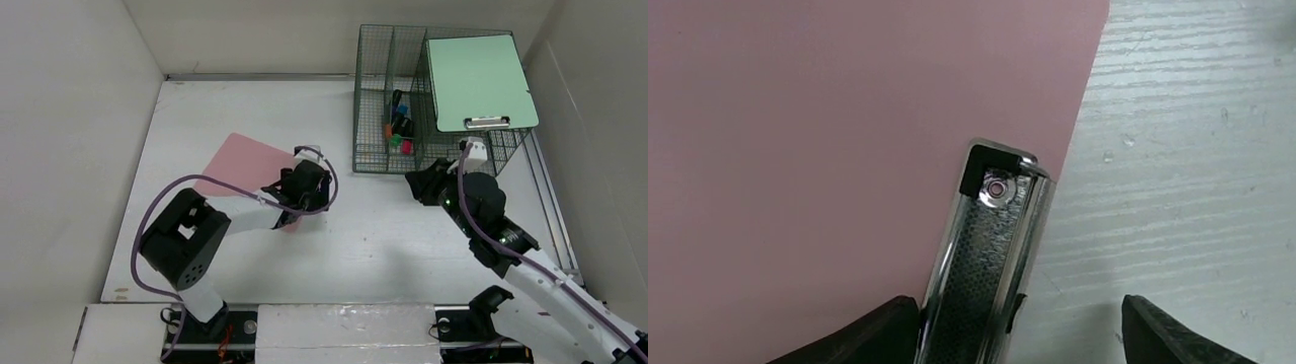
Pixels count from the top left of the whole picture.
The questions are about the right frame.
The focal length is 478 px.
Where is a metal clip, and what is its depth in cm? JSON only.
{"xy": [985, 285], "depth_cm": 15.3}
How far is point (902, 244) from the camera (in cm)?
15.1
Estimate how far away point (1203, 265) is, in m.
0.162
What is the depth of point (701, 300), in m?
0.146
